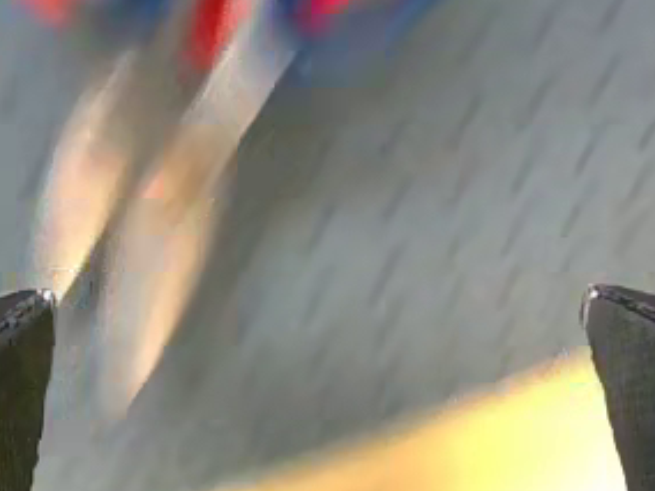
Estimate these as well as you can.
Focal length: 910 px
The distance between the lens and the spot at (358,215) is 0.29 meters.
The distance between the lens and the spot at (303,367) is 0.32 meters.
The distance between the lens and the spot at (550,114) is 0.29 meters.
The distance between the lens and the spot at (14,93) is 0.21 meters.
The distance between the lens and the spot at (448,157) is 0.28 meters.
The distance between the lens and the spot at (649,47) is 0.29 meters.
